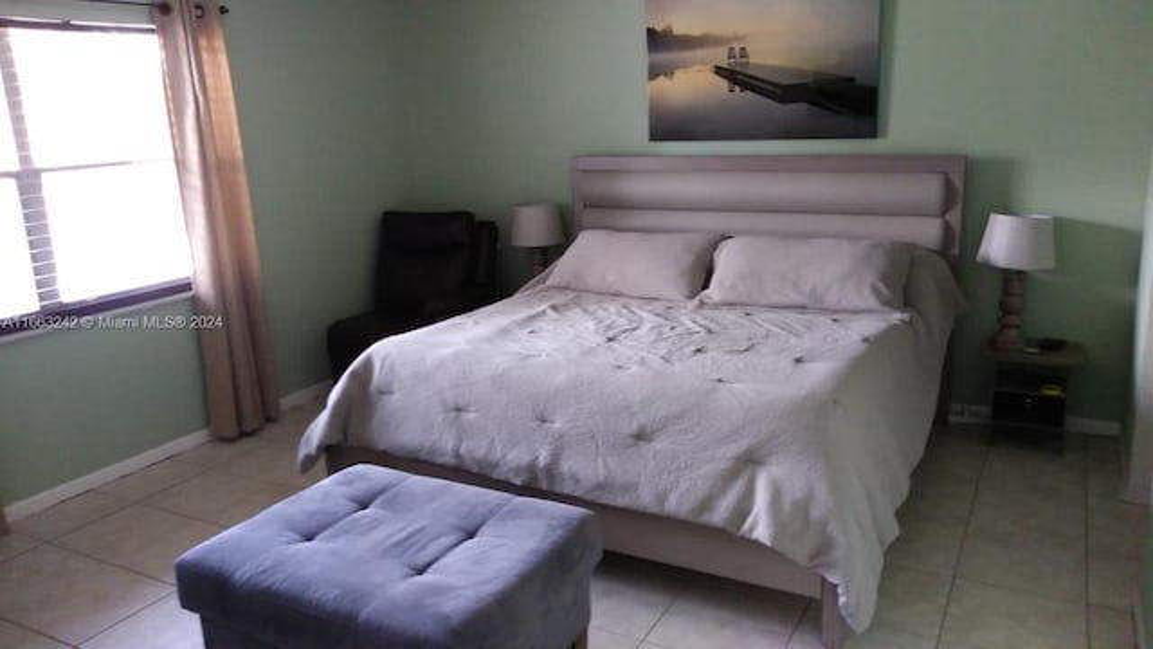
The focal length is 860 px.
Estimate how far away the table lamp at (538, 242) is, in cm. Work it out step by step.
Opposite edges: (537, 202), (537, 274)
True size ≈ 37.1 cm
Apparent size = 274 - 202 = 72 px
Distance = focal length × true size / apparent size = 860 × 37.1 / 72 = 443.1 cm
